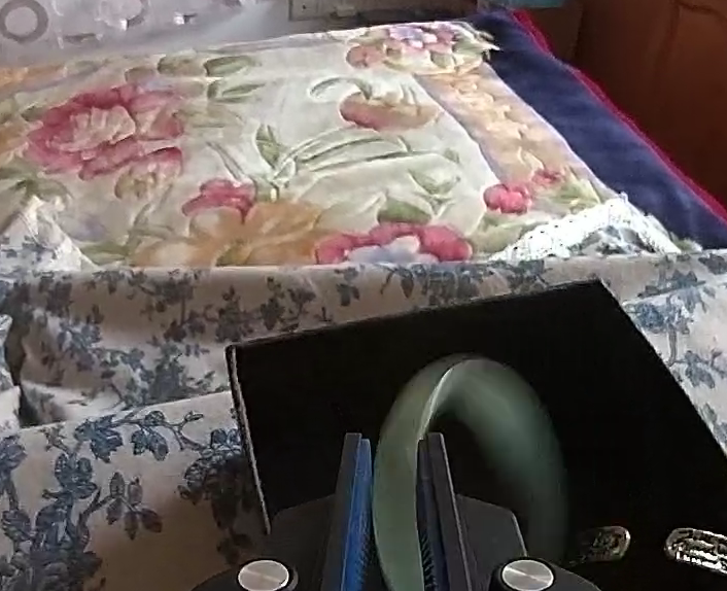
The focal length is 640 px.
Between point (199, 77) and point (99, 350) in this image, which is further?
point (199, 77)

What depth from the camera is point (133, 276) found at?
0.54 metres

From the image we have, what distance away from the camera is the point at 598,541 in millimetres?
153

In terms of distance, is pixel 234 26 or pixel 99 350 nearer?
pixel 99 350

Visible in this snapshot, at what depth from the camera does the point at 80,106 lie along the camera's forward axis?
0.99 meters

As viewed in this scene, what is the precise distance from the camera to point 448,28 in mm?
1299

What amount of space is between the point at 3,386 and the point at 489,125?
0.82m

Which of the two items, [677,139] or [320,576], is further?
[677,139]

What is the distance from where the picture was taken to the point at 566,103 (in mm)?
1084

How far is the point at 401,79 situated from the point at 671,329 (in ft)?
3.08

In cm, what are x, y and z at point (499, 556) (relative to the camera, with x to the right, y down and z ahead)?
(2.0, 3.9, 8.7)

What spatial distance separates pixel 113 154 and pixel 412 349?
0.83 m

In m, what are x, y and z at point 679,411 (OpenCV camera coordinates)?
(0.095, 0.035, 0.173)

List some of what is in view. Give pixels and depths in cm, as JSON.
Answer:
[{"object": "bed", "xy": [192, 152], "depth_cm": 89.5}, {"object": "black tray", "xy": [614, 410], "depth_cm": 19.4}]

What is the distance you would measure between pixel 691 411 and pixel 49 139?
1.01 metres

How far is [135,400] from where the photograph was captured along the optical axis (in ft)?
1.54

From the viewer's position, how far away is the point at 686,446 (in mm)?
168

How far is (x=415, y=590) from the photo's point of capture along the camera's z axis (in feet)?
0.41
